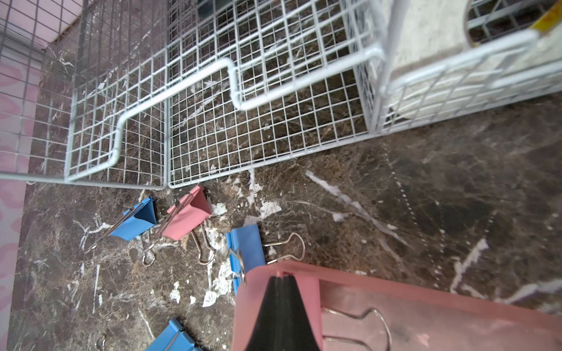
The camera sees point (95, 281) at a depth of 0.26 m.
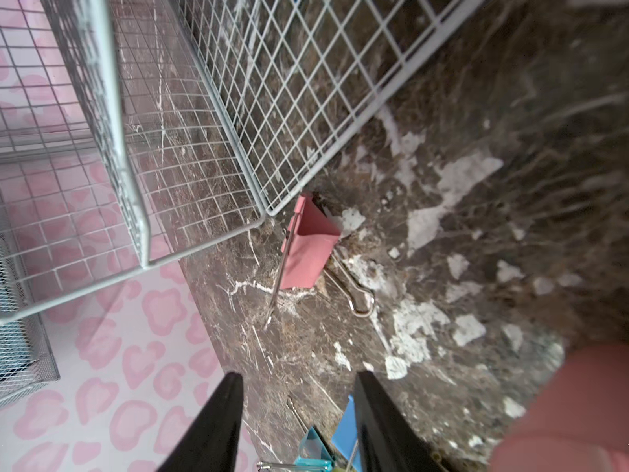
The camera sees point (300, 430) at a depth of 0.28 m.
